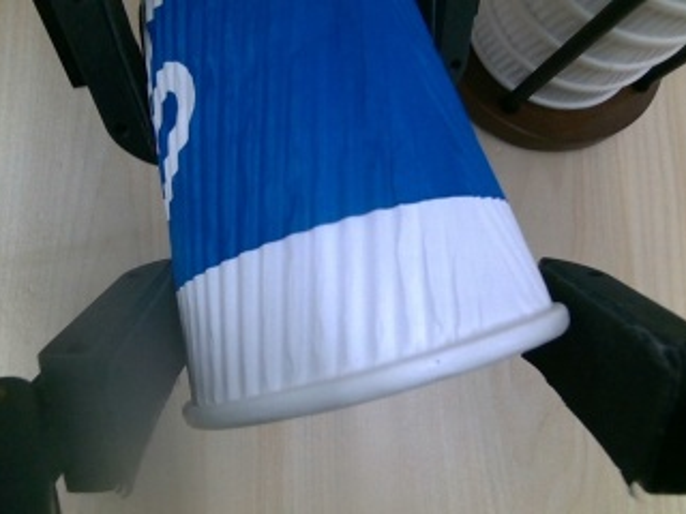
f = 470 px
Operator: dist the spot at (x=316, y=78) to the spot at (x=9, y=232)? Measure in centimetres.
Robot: Roughly 16.4 centimetres in a straight line.
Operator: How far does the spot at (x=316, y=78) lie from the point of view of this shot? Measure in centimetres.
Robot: Its depth is about 6.1 centimetres.
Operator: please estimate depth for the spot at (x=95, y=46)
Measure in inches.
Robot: I'd say 3.3 inches.
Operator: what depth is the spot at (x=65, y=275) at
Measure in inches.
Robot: Roughly 6.7 inches from the viewpoint.
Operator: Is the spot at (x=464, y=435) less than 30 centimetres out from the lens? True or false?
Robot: True.
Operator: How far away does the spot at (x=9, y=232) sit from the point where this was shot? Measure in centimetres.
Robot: Roughly 16.8 centimetres from the viewpoint.
